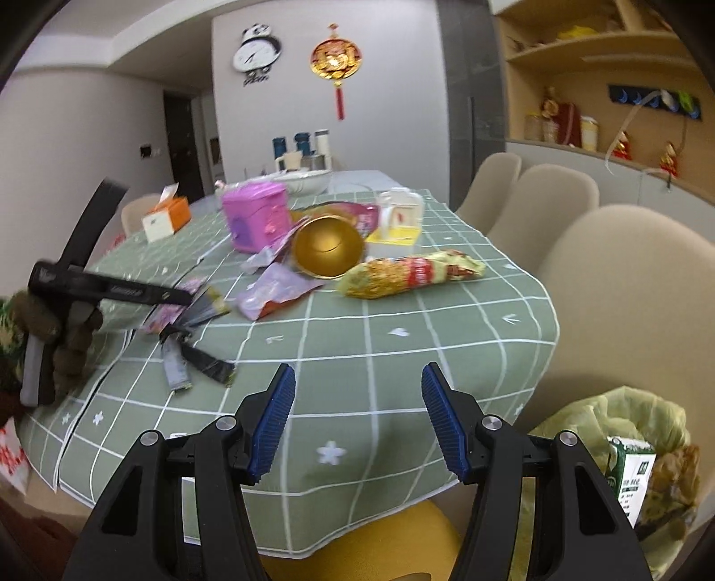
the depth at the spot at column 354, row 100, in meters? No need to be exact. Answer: Approximately 1.7 m.
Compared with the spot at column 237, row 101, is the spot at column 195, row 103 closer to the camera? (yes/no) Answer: No.
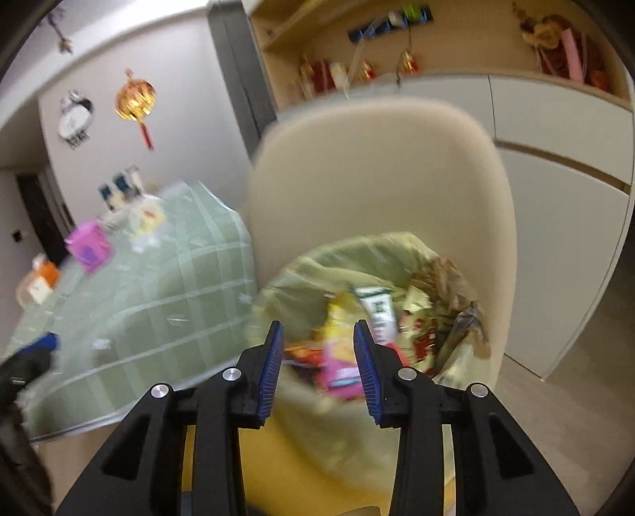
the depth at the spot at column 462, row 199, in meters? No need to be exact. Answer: Approximately 0.2 m.
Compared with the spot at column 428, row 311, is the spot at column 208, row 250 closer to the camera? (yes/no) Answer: No.
